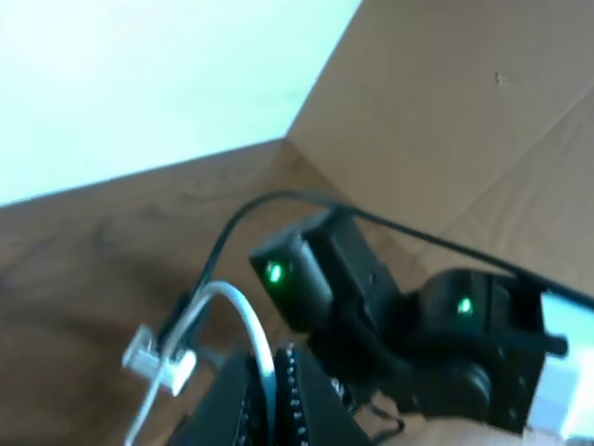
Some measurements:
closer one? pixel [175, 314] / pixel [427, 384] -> pixel [427, 384]
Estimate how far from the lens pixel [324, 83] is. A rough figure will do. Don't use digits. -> eight hundred seventy-four millimetres
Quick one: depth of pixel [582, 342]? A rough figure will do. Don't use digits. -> one hundred ninety-four millimetres
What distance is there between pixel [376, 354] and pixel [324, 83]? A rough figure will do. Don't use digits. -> seven hundred forty-nine millimetres
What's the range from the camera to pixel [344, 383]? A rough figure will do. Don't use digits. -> two hundred forty-three millimetres
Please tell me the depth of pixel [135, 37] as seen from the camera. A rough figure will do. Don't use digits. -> four hundred forty-eight millimetres
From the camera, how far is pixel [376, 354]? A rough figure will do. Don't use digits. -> two hundred twenty-four millimetres
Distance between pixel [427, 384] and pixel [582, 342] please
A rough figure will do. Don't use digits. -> seventy-three millimetres
